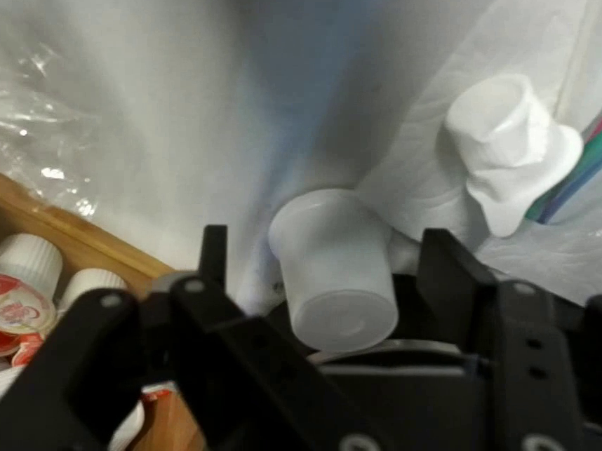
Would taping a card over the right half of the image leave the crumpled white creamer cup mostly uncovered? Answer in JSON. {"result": "no"}
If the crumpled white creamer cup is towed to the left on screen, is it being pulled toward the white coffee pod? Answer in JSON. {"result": "yes"}
